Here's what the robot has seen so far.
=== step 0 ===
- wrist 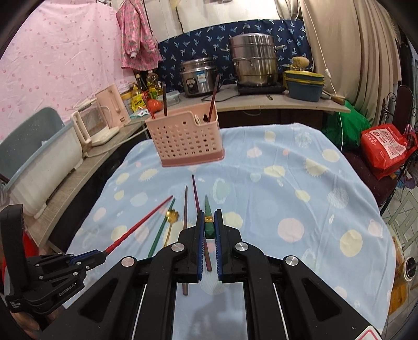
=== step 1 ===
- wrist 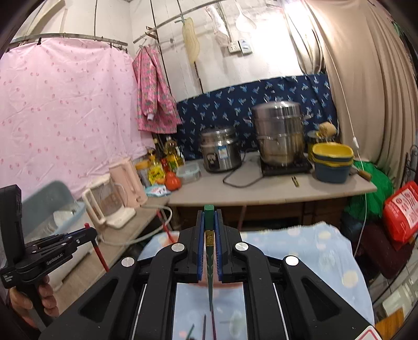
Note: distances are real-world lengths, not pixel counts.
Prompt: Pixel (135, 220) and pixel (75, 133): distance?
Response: 0.584 m

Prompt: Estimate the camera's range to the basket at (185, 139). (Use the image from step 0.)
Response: 0.401 m

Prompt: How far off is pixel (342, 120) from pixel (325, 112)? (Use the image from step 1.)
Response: 0.128 m

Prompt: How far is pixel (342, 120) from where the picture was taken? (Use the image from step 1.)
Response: 0.720 m

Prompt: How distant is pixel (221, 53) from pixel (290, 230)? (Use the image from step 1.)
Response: 1.267 m

